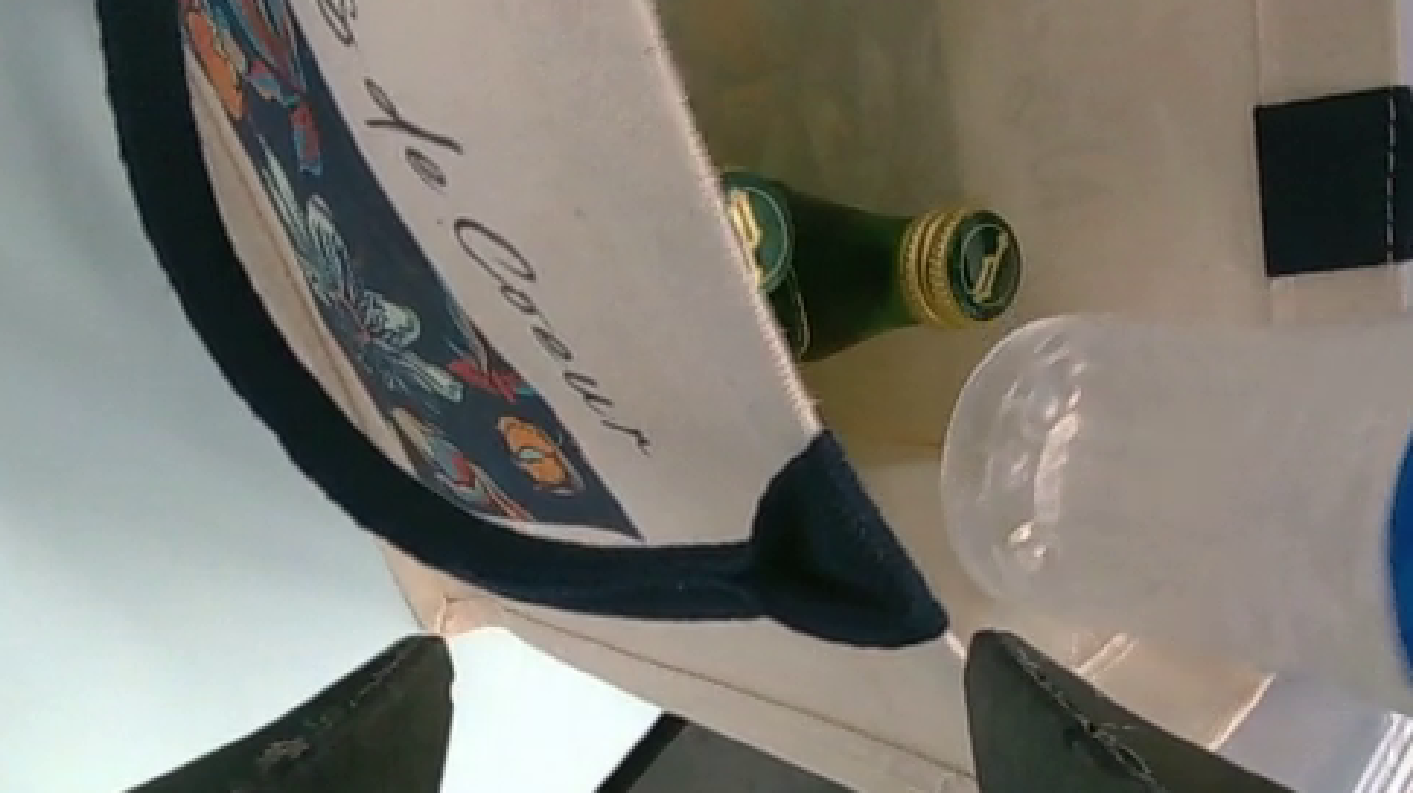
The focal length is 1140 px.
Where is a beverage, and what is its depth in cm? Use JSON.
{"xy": [1391, 511], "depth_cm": 16.1}
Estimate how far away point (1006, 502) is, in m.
0.23
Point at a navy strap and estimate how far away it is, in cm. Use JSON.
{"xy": [1344, 161], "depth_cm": 23.0}
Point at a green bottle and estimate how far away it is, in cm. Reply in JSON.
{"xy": [846, 278], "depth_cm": 32.0}
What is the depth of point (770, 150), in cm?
36.1
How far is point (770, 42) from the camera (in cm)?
33.9
